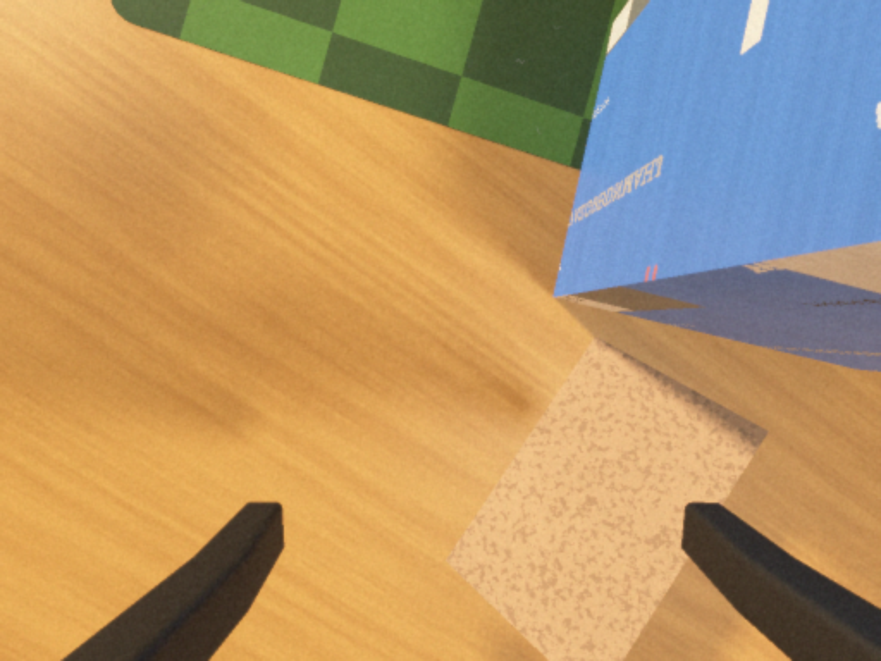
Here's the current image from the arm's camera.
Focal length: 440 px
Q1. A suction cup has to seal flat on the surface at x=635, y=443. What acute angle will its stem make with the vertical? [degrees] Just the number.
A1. 32

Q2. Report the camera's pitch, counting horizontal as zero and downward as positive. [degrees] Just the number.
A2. 84

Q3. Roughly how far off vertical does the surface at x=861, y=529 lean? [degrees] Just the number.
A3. 90

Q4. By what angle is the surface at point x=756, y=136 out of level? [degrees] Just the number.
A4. 90

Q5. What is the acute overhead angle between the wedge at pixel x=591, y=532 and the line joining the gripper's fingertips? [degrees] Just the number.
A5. 56

